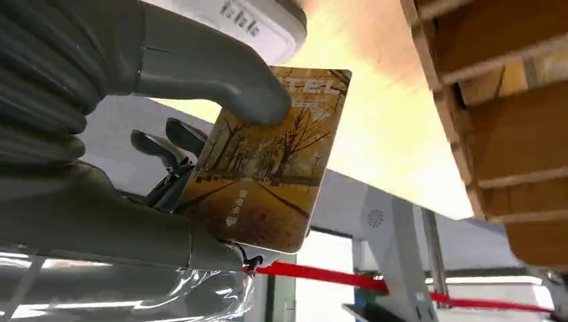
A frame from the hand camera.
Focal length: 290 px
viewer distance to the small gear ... Not in view.
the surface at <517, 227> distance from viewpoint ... 144 mm.
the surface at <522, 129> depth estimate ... 122 mm.
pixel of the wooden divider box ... <510, 121>
